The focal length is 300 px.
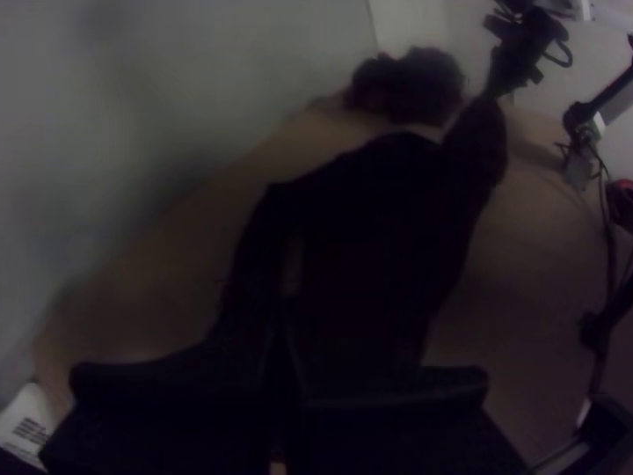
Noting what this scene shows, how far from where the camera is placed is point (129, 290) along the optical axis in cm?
44.3

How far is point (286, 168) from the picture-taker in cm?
59.8

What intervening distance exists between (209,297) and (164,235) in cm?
20.3

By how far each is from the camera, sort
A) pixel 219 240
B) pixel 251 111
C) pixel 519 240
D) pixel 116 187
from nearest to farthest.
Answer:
1. pixel 519 240
2. pixel 219 240
3. pixel 116 187
4. pixel 251 111

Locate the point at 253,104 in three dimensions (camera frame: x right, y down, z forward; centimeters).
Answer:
(-16.7, -37.5, 77.9)

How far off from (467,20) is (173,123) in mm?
1666

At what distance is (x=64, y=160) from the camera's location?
0.46m

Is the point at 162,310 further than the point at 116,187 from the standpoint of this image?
No

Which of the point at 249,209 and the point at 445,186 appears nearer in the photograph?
the point at 445,186

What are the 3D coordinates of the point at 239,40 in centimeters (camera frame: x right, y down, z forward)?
(-18.4, -51.9, 65.7)

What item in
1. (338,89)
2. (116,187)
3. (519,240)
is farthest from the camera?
(338,89)

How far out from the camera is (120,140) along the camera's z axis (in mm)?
542

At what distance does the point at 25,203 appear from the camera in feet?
1.35

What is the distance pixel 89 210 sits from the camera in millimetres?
542

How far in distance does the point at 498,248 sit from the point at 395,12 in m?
1.27

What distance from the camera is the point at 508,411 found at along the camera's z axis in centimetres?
23.3

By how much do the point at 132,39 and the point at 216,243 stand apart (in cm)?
49.2

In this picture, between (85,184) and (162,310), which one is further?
(85,184)

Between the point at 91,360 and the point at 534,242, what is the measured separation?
0.70m

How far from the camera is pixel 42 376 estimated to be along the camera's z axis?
331 mm

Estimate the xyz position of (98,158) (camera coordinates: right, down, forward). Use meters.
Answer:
(-0.466, -0.176, 0.516)

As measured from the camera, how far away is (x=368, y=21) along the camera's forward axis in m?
0.99

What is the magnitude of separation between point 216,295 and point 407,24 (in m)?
1.52
